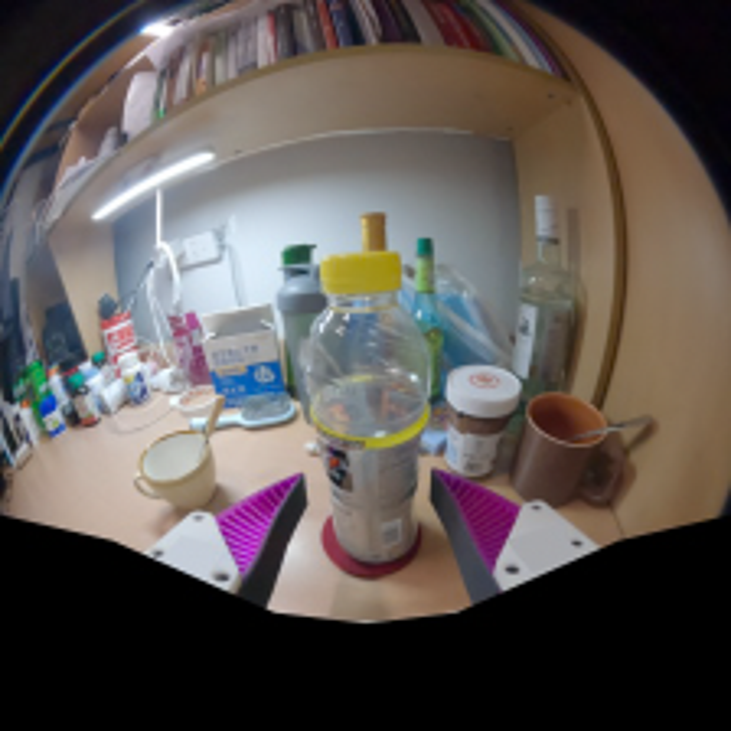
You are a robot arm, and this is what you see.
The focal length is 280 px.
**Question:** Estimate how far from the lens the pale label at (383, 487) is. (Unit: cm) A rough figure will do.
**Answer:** 15cm

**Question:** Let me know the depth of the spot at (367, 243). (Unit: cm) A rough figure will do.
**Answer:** 30cm

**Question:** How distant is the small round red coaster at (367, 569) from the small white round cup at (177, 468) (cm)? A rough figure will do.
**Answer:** 24cm

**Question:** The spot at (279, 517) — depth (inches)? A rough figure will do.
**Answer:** 4in

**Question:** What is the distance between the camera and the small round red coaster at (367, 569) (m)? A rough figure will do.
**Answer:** 0.20m

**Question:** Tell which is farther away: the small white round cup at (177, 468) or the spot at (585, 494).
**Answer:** the small white round cup at (177, 468)

